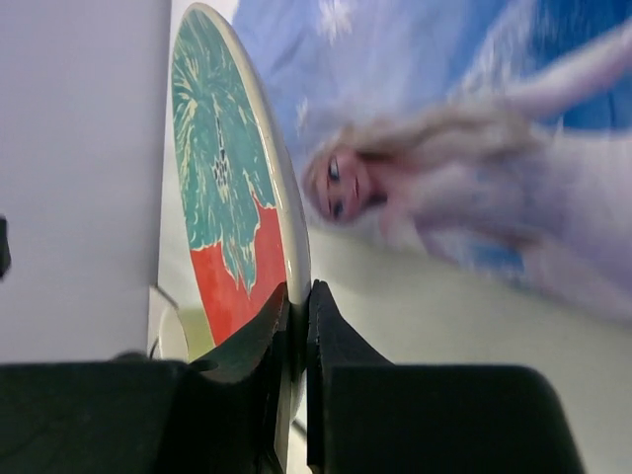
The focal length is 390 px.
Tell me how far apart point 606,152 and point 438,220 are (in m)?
0.099

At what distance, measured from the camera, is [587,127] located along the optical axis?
0.655ft

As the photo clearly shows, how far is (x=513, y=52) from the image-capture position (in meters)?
0.223

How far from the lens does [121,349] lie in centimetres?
79.5

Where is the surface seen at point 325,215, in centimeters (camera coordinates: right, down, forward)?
(0.7, -2.2, 35.6)

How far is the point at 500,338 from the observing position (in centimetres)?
24.5

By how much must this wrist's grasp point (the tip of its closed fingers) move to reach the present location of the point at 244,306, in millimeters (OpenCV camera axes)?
(-38, 20, 80)

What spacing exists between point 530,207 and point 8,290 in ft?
2.575

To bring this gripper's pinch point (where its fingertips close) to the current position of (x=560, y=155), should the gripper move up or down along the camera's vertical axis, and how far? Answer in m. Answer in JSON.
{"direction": "up", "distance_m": 0.065}

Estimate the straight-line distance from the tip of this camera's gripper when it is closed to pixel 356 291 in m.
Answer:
0.202

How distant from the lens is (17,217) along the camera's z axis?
636 mm

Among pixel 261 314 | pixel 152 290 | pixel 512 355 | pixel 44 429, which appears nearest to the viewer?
pixel 44 429

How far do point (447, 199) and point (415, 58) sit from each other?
104 millimetres

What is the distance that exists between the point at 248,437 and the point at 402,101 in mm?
273

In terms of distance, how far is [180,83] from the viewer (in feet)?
0.776

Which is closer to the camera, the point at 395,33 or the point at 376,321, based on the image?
the point at 395,33

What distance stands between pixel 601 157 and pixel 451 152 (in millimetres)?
88

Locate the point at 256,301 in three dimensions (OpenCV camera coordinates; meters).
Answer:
(-0.033, 0.033, 0.210)

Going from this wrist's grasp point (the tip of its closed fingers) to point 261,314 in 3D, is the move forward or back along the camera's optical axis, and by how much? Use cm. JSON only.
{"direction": "back", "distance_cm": 4.1}

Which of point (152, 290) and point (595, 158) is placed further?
point (152, 290)

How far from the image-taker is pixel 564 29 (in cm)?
20.4

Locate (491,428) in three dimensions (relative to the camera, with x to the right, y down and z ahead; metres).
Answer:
(0.014, 0.015, 0.030)

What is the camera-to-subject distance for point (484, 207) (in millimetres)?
241

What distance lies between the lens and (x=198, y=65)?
20.7cm

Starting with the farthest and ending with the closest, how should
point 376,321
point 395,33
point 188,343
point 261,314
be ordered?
point 188,343 > point 376,321 > point 395,33 > point 261,314

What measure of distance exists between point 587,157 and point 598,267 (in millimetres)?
57

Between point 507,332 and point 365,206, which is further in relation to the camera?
point 365,206
